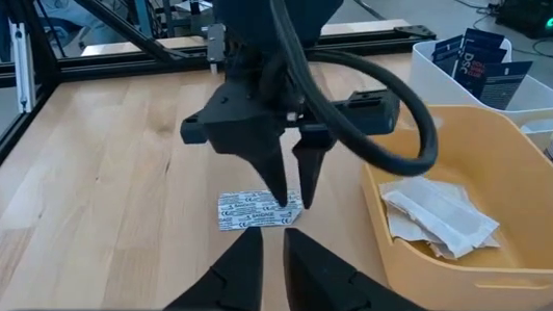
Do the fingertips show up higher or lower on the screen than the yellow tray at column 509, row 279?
In the image, the fingertips appear higher than the yellow tray at column 509, row 279.
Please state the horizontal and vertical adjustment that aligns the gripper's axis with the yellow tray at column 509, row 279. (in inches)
Go 6.2 in to the right and 3.0 in down.
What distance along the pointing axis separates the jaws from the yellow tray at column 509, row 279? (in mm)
That'd be 83 mm.
